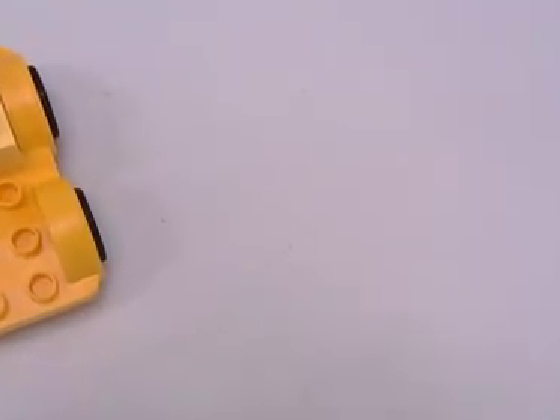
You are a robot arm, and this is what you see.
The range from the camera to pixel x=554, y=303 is 25cm.
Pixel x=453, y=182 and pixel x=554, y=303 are 6cm apart.
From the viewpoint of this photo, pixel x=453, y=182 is 25cm away.
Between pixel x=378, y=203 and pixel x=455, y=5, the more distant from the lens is pixel x=455, y=5.
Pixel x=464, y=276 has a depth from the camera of 24cm.
